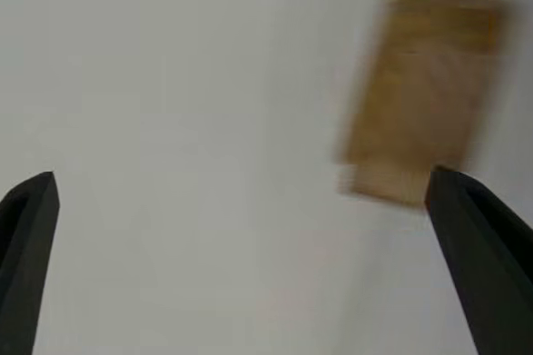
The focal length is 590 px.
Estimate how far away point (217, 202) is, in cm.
25.1
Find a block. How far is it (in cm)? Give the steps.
Pixel: (426, 81)
Opposite edges: (366, 69), (488, 107)
Size in pixels = sqrt((488 - 366)^2 + (107 - 69)^2) = 128 px
True size ≈ 3.4 cm
Distance from the camera = focal length * true size / size in pixels = 590 * 3.4 / 128 = 15.7 cm
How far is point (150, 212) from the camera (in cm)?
26.9
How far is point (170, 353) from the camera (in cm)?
31.7
